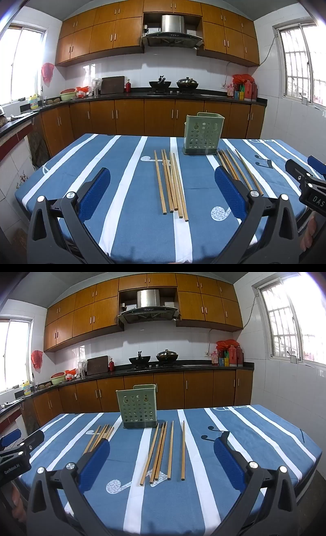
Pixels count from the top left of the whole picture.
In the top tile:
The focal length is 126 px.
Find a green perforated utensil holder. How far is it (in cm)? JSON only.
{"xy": [202, 136], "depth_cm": 41.8}
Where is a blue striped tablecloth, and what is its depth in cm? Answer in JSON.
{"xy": [114, 182], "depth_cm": 28.4}
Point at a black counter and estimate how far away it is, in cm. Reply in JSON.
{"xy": [142, 95], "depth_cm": 150.7}
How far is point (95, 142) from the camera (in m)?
0.506
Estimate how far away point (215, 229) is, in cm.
16.3
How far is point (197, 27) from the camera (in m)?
1.540
